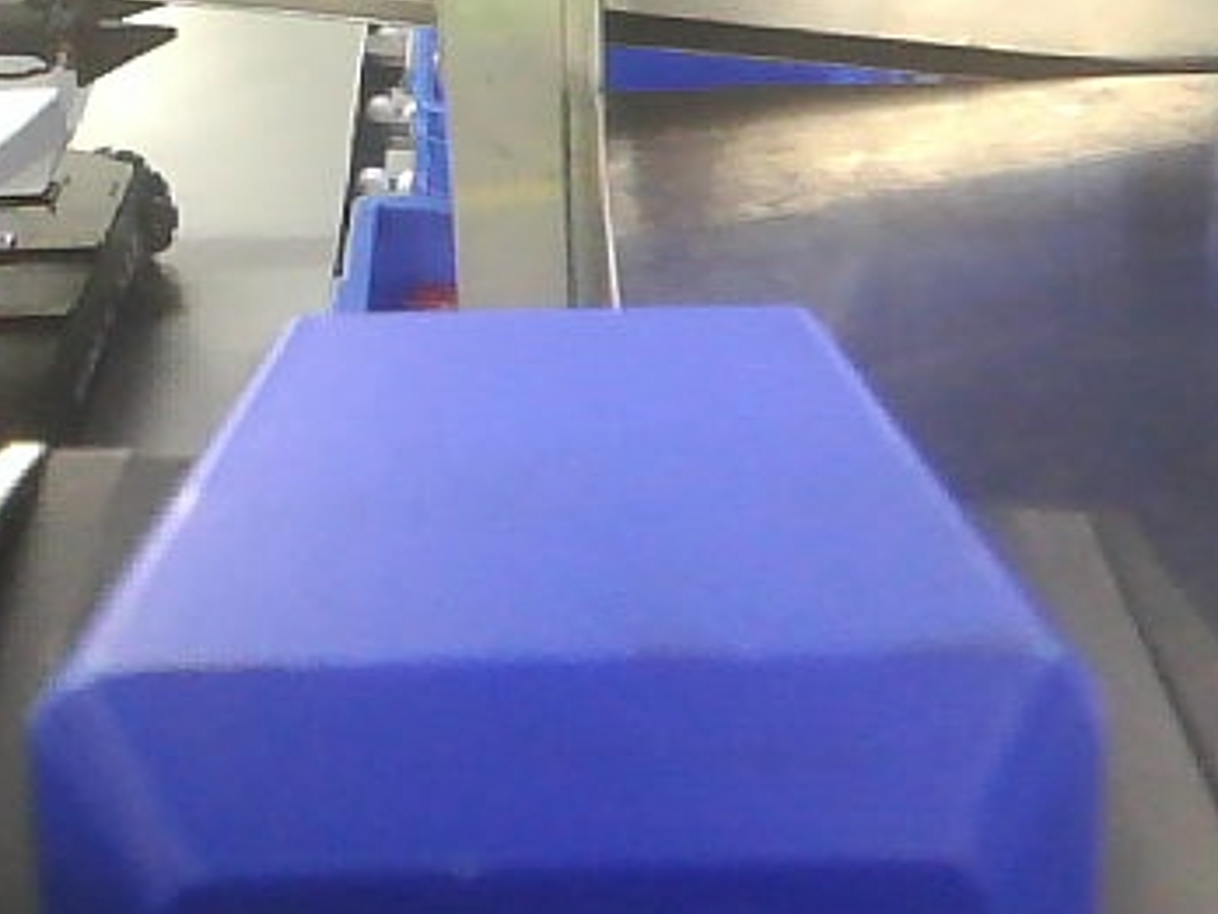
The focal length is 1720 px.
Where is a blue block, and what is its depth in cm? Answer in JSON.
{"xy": [614, 744], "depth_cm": 6.7}
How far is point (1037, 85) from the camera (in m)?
0.678
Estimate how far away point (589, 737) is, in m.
0.068
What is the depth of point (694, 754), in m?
0.067
